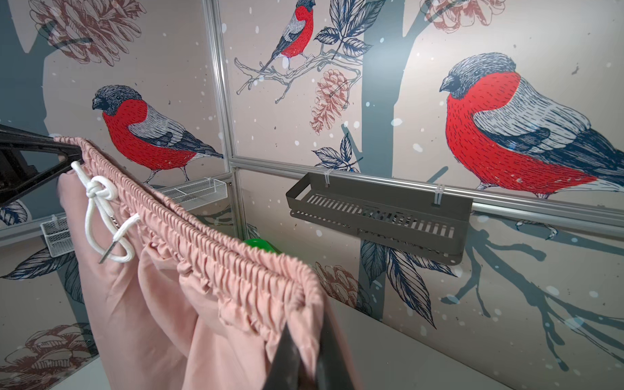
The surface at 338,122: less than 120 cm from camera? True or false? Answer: True.
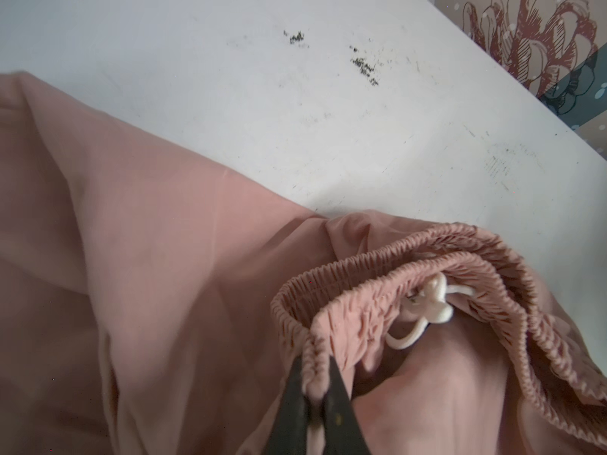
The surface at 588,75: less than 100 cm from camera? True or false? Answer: True.
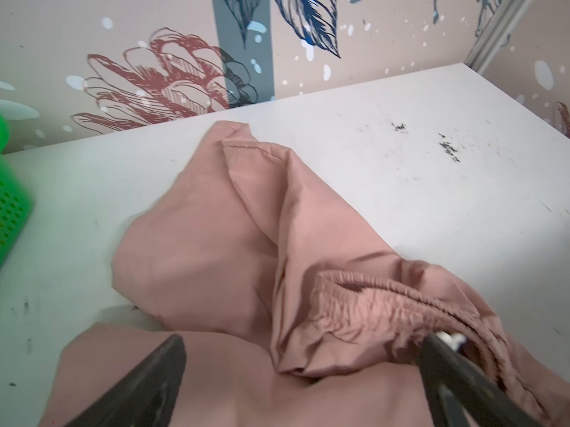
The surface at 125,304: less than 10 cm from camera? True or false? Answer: False.
